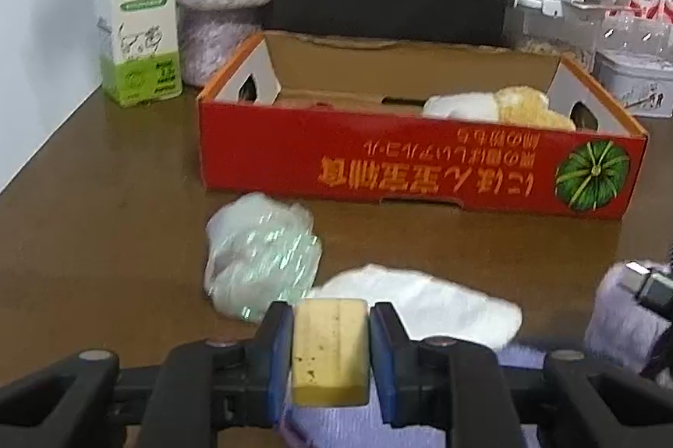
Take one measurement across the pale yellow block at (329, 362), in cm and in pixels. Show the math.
Real size: about 2.6 cm
Edge pixels: (329, 299), (329, 407)
Apparent size = 407 - 299 = 108 px
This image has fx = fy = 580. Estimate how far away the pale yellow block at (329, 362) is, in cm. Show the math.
Distance from the camera = focal length * real size / apparent size = 580 * 2.6 / 108 = 14.0 cm
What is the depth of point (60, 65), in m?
0.736
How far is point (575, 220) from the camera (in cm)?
41.2
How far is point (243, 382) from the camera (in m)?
0.094
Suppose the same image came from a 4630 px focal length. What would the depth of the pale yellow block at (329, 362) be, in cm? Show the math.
Distance from the camera = focal length * real size / apparent size = 4630 * 2.6 / 108 = 111.5 cm
